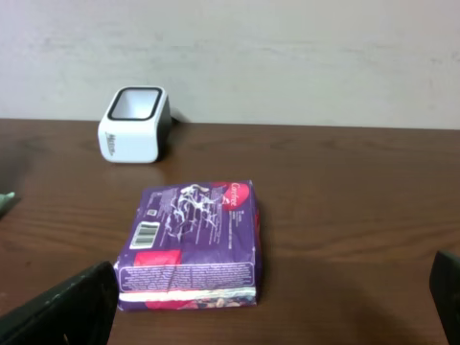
**Question:** how much distance between gripper fingers and the purple pack
[cm]
**Answer:** 16.5 centimetres

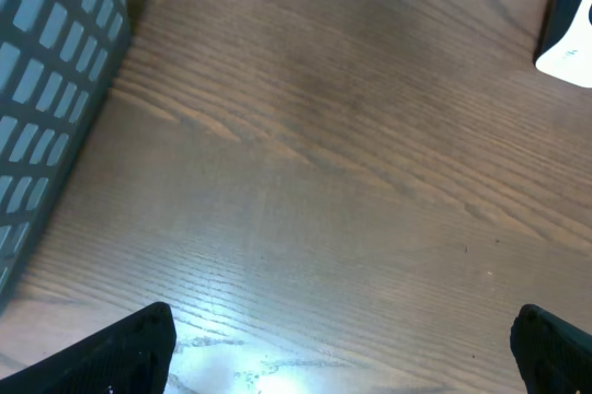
**Question:** how much distance between gripper fingers and the grey basket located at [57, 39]
[cm]
**Answer:** 25.0 centimetres

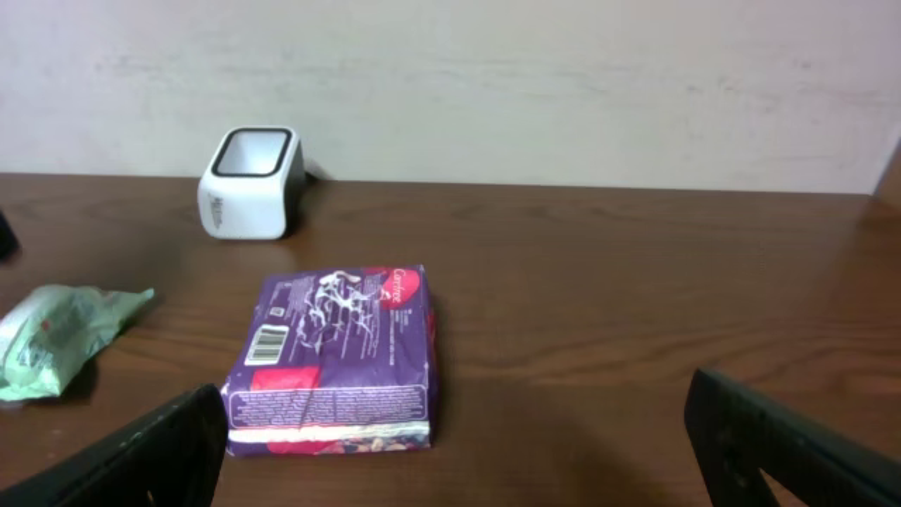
**Question:** how much distance between gripper fingers and the packet located at [64, 323]
[cm]
**Answer:** 33.9 centimetres

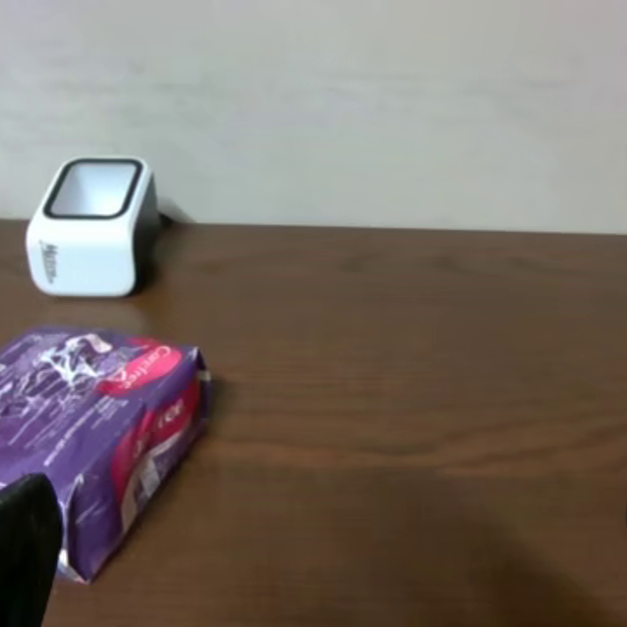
**Question:** how much distance between gripper fingers and the purple pack
[cm]
**Answer:** 21.8 centimetres

